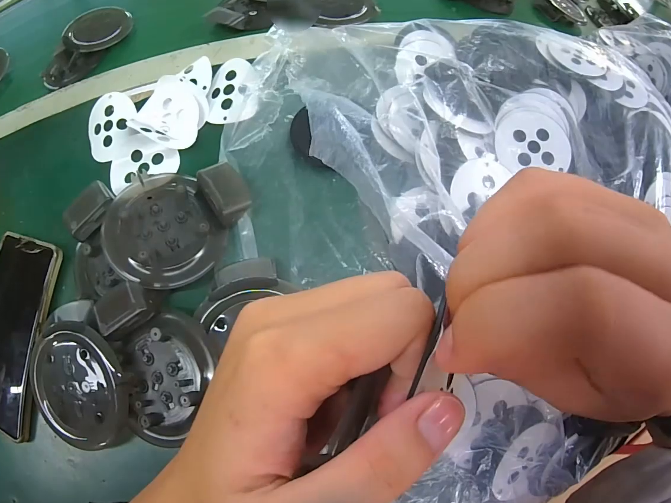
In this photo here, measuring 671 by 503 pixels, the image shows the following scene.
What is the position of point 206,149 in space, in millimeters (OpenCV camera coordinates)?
(-102, -81, 270)

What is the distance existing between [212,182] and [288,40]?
131 millimetres

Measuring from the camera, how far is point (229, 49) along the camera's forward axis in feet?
1.011

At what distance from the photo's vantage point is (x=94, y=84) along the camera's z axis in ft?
0.938

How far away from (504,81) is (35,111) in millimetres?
465

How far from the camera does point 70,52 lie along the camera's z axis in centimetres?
28.8

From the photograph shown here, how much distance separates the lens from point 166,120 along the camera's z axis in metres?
0.268

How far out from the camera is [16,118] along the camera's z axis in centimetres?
26.8

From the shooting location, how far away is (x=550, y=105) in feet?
0.795

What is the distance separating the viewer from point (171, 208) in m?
0.237

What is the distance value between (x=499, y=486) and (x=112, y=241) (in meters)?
0.308

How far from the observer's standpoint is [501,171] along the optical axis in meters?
0.236

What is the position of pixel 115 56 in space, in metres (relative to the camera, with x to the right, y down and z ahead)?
(-0.253, -0.227, 0.322)

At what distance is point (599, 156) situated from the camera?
227 millimetres

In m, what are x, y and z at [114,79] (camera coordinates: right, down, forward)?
(-0.221, -0.174, 0.288)

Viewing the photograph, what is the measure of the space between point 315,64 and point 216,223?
146 millimetres
